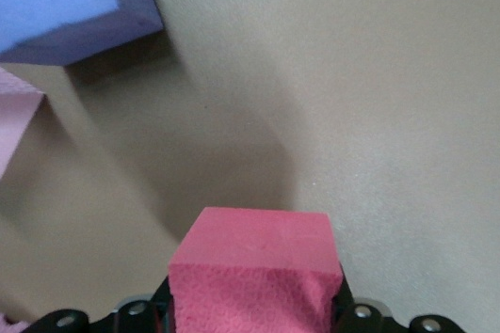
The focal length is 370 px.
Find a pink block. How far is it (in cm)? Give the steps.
Location: (256, 274)
Edge pixels: (171, 290), (337, 290)
Size in the image = 337 − 171 = 166 px
Actual size ≈ 5.8 cm
Distance = focal length × actual size / size in the image = 370 × 5.8 / 166 = 12.9 cm
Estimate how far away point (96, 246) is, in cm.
21.8
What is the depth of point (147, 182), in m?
0.21
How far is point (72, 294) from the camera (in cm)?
22.3
